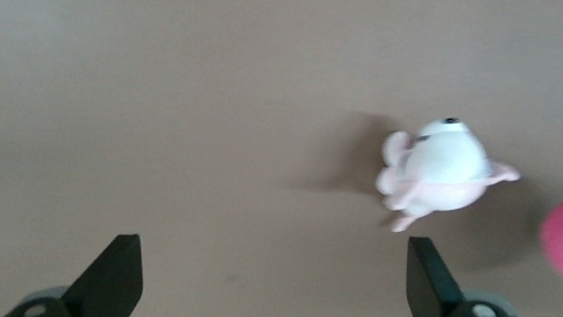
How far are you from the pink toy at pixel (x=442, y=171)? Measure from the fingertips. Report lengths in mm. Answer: About 402 mm straight-line.
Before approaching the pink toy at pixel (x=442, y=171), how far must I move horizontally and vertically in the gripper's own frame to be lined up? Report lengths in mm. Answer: The gripper should go 173 mm right and 62 mm down.
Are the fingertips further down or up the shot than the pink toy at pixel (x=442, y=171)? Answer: The fingertips are further down in the shot.
